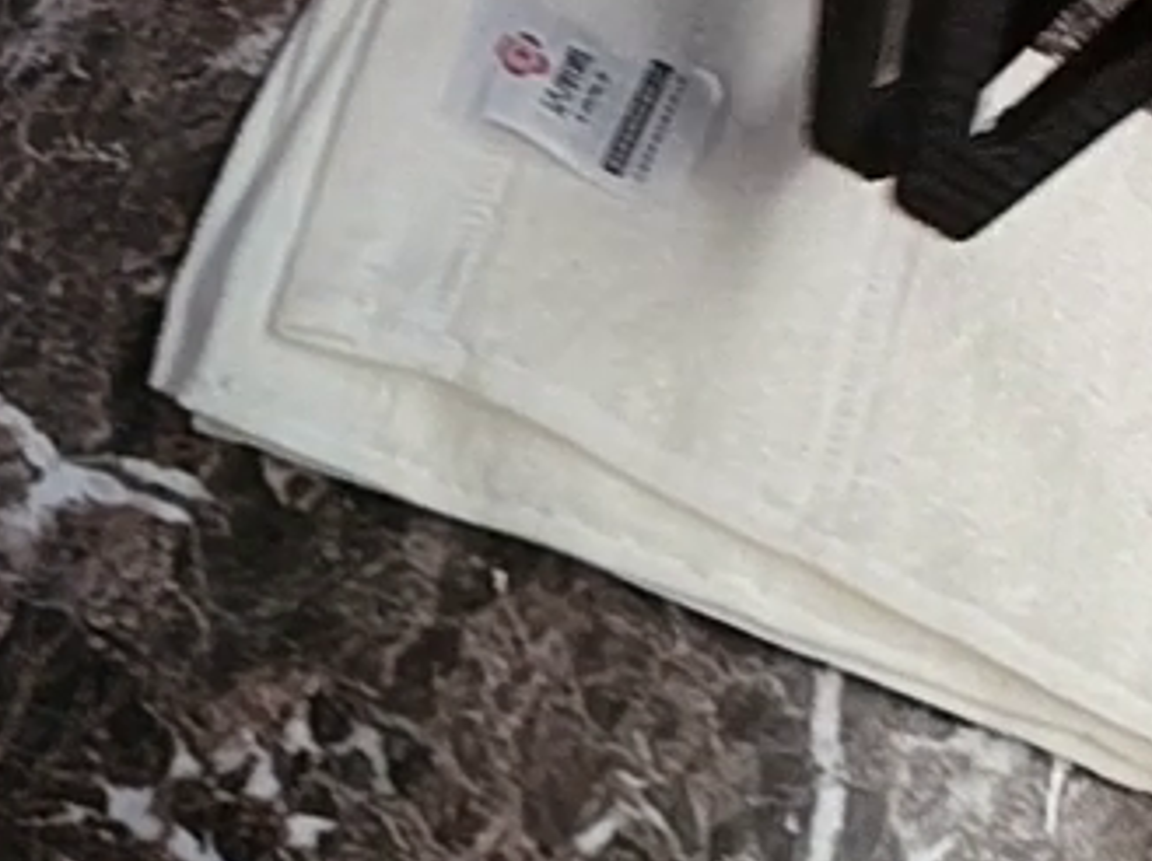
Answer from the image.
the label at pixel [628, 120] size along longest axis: 4.4 cm
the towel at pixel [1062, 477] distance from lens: 19.2 cm
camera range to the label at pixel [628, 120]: 20.4 cm
